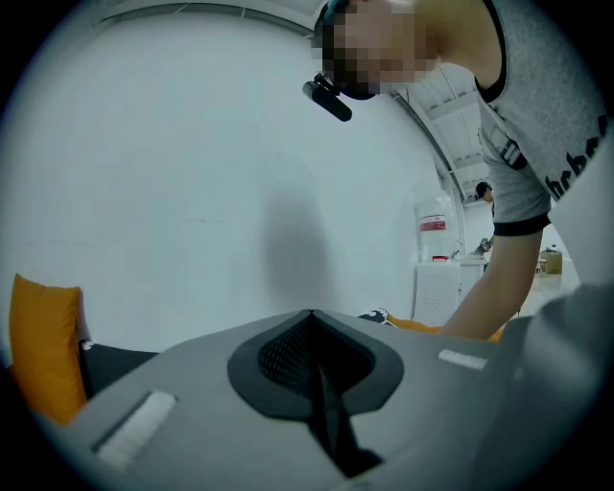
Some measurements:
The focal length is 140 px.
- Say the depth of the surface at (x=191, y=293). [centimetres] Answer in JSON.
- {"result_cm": 30.1}
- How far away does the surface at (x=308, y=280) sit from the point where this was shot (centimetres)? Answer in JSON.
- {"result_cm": 47.2}
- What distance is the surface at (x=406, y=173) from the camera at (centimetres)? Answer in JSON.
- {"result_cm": 87.6}
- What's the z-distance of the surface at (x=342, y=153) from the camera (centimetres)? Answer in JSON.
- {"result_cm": 56.9}
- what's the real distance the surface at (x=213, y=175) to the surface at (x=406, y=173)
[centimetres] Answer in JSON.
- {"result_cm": 116.3}
